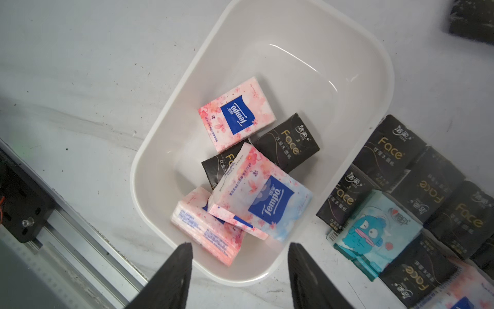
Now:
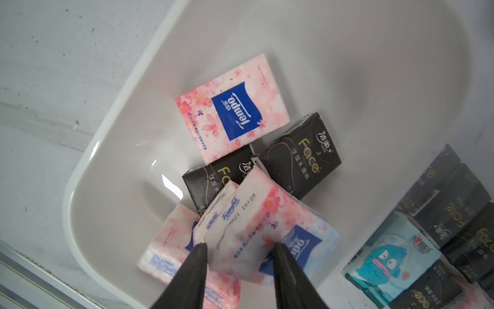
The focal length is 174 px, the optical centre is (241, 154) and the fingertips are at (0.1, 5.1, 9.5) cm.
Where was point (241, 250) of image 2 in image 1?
[234, 190]
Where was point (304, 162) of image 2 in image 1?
[286, 146]
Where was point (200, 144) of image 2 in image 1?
[213, 138]
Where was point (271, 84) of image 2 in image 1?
[260, 95]
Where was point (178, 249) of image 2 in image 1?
[197, 207]
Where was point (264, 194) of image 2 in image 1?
[247, 152]
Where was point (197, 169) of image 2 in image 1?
[211, 157]
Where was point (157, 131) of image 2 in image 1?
[185, 133]
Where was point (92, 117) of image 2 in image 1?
[144, 127]
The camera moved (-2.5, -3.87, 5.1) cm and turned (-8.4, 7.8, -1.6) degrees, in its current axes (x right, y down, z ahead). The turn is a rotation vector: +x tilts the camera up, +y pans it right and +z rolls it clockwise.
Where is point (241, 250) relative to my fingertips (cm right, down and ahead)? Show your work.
Match in image 1: (234, 190)
Lens distortion: small
Corrected for the turn = (234, 190) rotated by (8.4, -7.8, 1.6) degrees = (210, 164)
Parallax in y = 164 − 250 = -86 px
Pixels from centre = 164 − 154 = 10 px
Depth = (focal length × move down − pixels from centre × move ahead) ÷ parallax = (174 × (-3.87) − 10 × 5.1) ÷ (-86) = (-673.38 − 51) ÷ (-86) = -724.38 ÷ (-86) = 8.4 cm
Right of the camera ≈ 0.0 cm
Down from the camera ≈ 4.3 cm
From the fingertips = (right, down, depth) − fingertips = (0.0, 4.3, 8.4) − (0.1, 5.1, 9.5) = (-0.1, -0.8, -1.1) cm
Is that point where the fingertips would close? maybe
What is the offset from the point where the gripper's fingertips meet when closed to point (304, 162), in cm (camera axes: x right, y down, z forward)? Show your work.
Match in image 1: (286, 146)
Lens distortion: small
Corrected for the turn = (286, 146) rotated by (8.4, -7.8, 1.6) degrees = (263, 122)
Parallax in x = 263 − 304 = -41 px
Pixels from centre = 263 − 241 = 22 px
Depth = (focal length × move right − pixels from centre × move ahead) ÷ parallax = (174 × (-2.5) − 22 × 5.1) ÷ (-41) = (-435 − 112.2) ÷ (-41) = -547.2 ÷ (-41) = 13.3 cm
Right of the camera = (x − centre x) × depth ÷ focal length = (304 − 241) × 13.3 ÷ 174 = 4.8 cm
Down from the camera = (y − centre y) × depth ÷ focal length = (162 − 154) × 13.3 ÷ 174 = 0.6 cm
From the fingertips = (right, down, depth) − fingertips = (4.8, 0.6, 13.3) − (0.1, 5.1, 9.5) = (4.7, -4.5, 3.8) cm
Is that point where the fingertips would close? no
